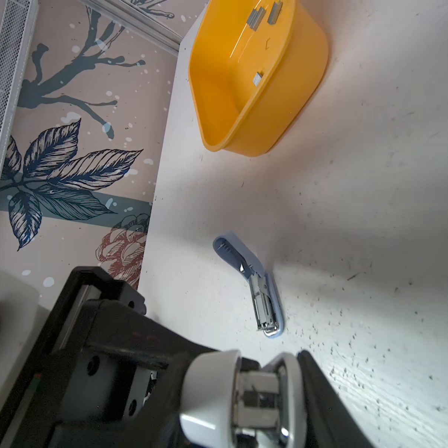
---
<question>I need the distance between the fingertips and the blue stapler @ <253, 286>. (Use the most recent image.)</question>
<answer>16.8 cm</answer>
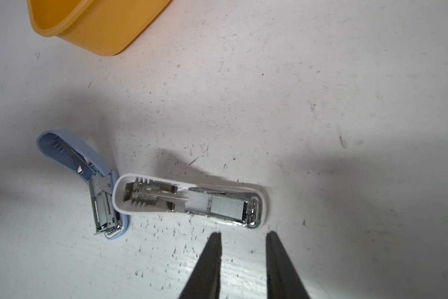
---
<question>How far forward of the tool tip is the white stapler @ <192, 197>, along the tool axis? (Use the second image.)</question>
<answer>6.1 cm</answer>
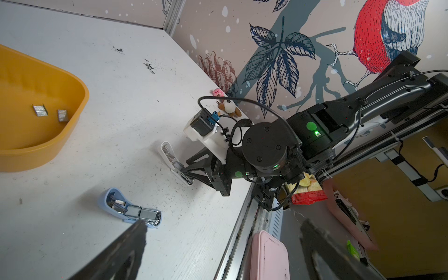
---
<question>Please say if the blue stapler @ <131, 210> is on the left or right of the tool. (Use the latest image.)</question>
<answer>left</answer>
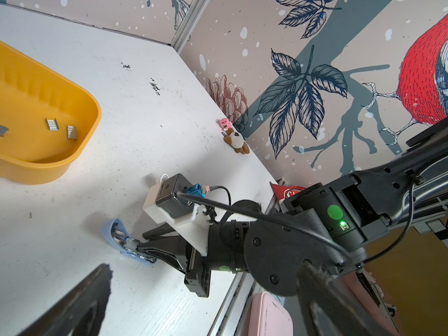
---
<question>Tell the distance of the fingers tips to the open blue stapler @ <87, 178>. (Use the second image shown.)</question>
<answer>18.4 cm</answer>
